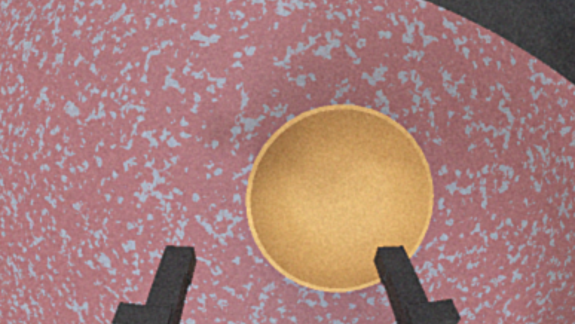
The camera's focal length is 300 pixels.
right of the claw: the bowl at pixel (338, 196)?
Answer: yes
Is the spot at pixel (63, 280) to the gripper's left or to its right?
Answer: left
how far till the fingertips are even with the spot at pixel (63, 280)
Measure in centimeters.
Answer: 6.7 cm
How far must the jaws travel forward to reach the level of the bowl? Measure in centimeters.
Answer: 8.0 cm
